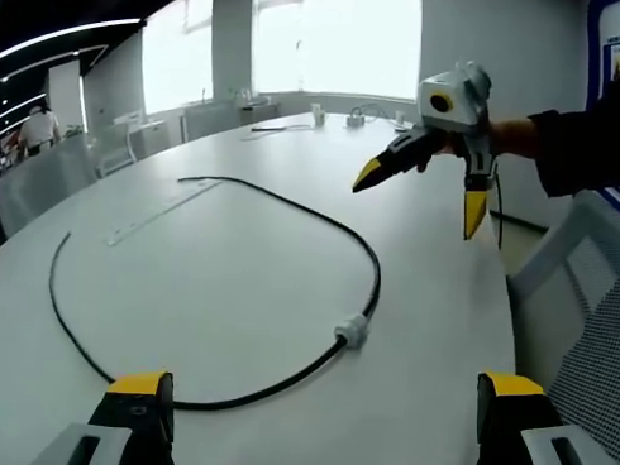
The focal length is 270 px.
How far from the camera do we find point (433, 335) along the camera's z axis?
0.224 m

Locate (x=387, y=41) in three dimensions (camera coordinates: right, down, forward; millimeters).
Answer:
(662, -1757, 1892)

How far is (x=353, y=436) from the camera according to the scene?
0.484 feet

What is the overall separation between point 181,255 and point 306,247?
0.587 feet

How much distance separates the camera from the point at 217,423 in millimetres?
155

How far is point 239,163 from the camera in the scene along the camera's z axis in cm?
74.1

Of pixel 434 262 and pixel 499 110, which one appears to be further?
pixel 499 110

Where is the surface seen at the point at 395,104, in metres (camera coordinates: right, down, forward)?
(0.750, -1.181, 2.143)

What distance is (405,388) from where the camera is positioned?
0.179 m

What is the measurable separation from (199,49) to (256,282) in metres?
3.804

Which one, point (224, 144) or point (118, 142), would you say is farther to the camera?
point (118, 142)

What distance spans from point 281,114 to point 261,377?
2896mm

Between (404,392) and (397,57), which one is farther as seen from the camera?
(397,57)

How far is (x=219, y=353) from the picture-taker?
0.703 feet

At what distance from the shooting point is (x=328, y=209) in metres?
0.460

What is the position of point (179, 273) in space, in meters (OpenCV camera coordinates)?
(-0.170, 0.050, 0.315)

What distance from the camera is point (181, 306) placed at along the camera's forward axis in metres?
0.264

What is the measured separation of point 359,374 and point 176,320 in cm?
19.2

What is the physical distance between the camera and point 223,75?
2.778m

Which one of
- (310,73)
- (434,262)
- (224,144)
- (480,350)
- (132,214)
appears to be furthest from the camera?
(310,73)

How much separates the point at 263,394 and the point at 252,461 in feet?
0.186

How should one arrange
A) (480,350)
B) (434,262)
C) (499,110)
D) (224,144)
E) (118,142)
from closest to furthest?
(480,350) < (434,262) < (224,144) < (499,110) < (118,142)

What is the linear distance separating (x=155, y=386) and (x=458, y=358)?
0.238 meters
